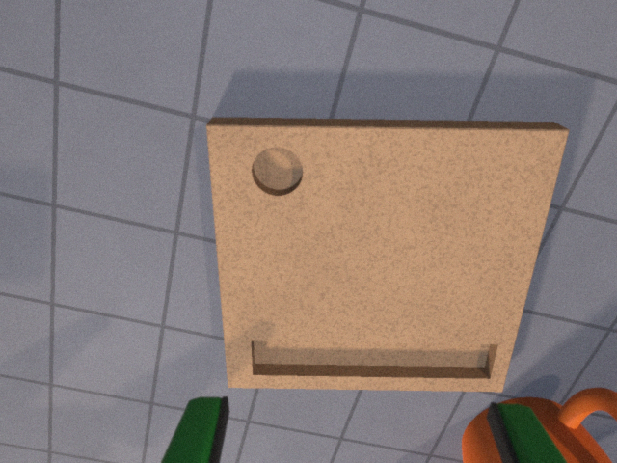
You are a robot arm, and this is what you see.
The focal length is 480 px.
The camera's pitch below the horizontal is 64 deg.
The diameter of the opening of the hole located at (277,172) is 1.9cm.
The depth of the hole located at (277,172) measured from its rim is 0.6cm.
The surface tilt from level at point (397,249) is 0 deg.
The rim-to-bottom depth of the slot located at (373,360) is 0.8cm.
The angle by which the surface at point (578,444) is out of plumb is 4 deg.
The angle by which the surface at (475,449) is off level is 82 deg.
